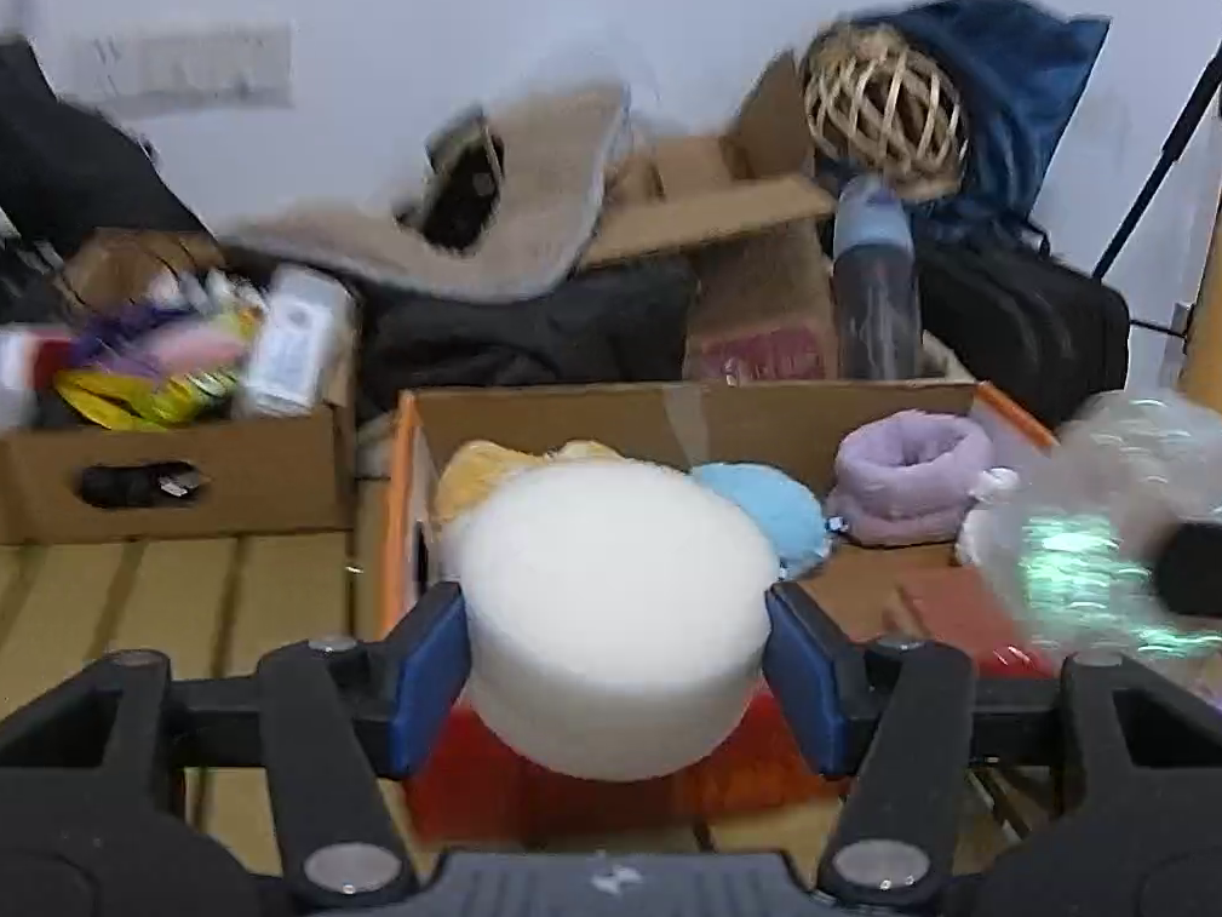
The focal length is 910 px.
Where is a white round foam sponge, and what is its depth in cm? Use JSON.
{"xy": [614, 588], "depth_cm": 14.2}
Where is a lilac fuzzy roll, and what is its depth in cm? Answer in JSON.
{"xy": [904, 473], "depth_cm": 43.8}
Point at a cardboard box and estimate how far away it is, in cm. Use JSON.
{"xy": [271, 473], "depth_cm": 42.5}
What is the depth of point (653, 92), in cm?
93.7
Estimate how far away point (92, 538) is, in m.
0.412
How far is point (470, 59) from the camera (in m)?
0.941
